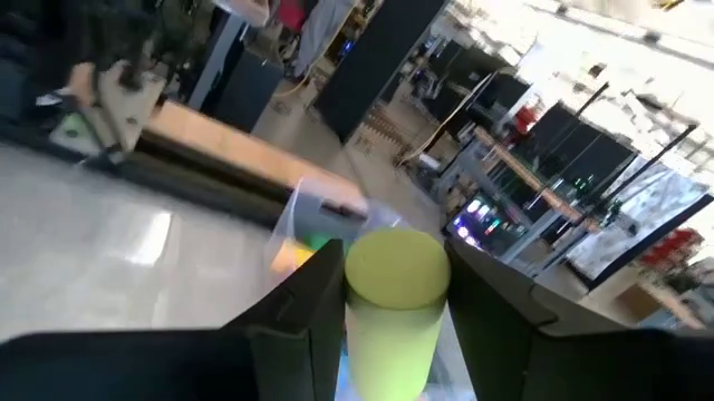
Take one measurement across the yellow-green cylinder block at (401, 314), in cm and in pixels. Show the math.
Physical size ≈ 2.4 cm
Endpoints: (347, 314), (441, 314)
Size in the image = 441 - 347 = 94 px
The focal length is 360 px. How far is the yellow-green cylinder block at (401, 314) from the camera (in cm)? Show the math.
Depth = focal length · physical size / size in the image = 360 · 2.4 / 94 = 9.2 cm
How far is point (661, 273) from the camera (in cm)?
409.0
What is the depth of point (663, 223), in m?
3.633
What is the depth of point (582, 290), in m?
4.294
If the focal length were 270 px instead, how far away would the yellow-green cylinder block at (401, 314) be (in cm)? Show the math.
Depth = focal length · physical size / size in the image = 270 · 2.4 / 94 = 6.9 cm
